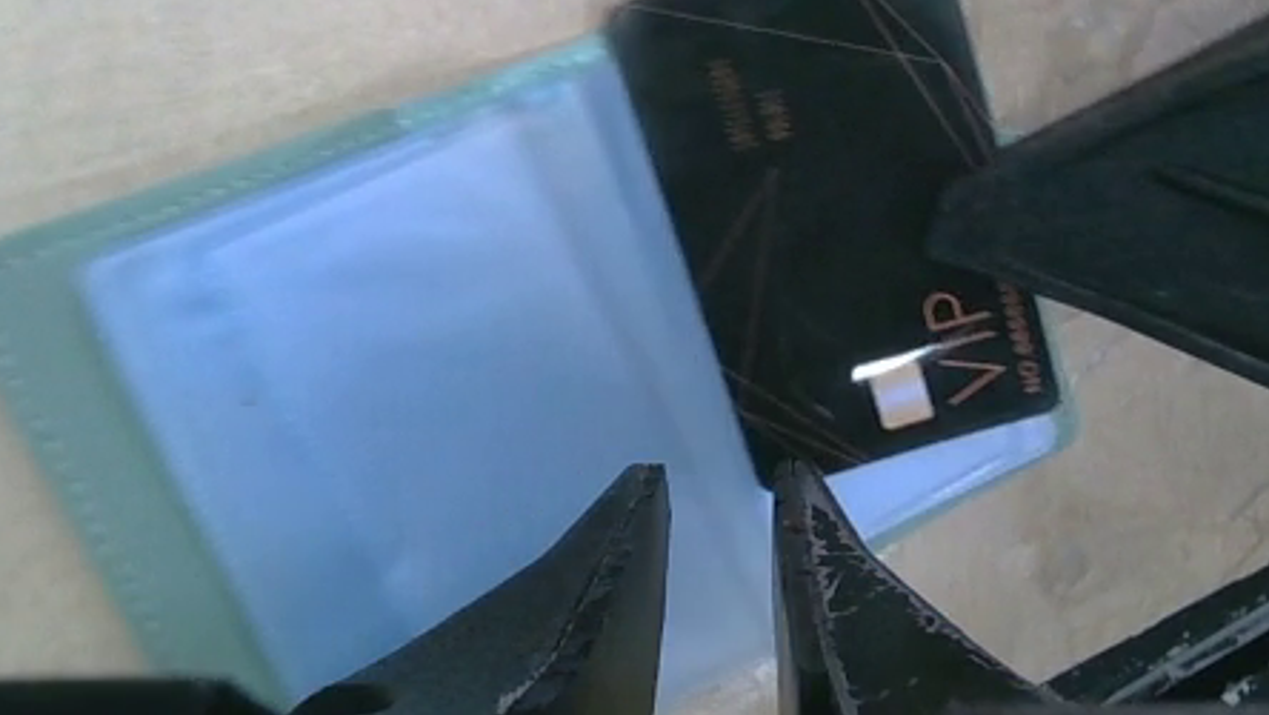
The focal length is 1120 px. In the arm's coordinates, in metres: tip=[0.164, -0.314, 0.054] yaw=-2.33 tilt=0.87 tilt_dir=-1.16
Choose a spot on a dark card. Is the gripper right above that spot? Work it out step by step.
Dark card: at (807, 84)
Going straight down, the gripper lands at: (627, 441)
Offset right in the image ~ 0.025 m
Offset up in the image ~ 0.058 m
Image right, in the arm's axes = (cos(yaw), sin(yaw)) = (cos(-2.33), sin(-2.33)) = (-0.688, -0.725)
Image up, in the arm's axes = (-sin(yaw), cos(yaw)) = (0.725, -0.688)
Move = offset right * image right + offset up * image up = 0.025 * (-0.688, -0.725) + 0.058 * (0.725, -0.688) = (0.025, -0.058) m
New position = tip + move = (0.164, -0.314) + (0.025, -0.058) = (0.189, -0.372) m
Distance to move = sqrt(0.025**2 + (-0.058)**2) = 0.063 m
Lined up (within 0.02 m)? 0.063 >= 0.02, so no
